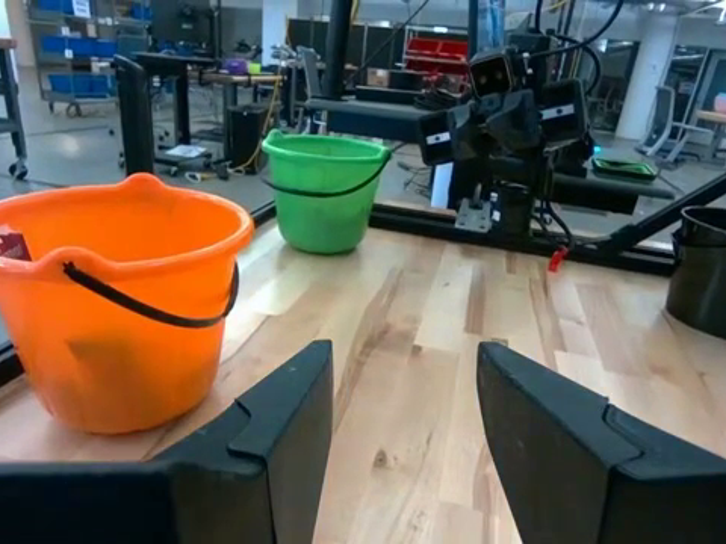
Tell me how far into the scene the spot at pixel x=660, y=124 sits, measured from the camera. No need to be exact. 502 cm
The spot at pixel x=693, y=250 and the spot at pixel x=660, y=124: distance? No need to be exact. 545 cm
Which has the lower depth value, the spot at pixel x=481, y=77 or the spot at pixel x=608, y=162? the spot at pixel x=481, y=77
